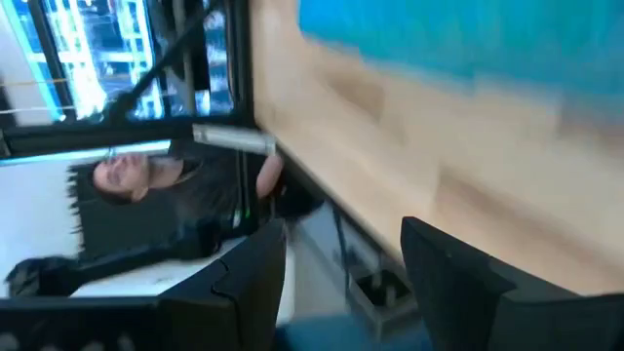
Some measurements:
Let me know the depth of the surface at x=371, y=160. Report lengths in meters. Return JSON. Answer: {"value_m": 0.285}
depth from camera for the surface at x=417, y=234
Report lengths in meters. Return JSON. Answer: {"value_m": 0.090}
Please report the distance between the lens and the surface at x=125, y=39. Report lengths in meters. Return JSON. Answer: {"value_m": 2.995}
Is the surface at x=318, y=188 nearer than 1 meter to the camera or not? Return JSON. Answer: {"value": true}
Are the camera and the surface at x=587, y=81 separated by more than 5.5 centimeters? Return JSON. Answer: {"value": true}
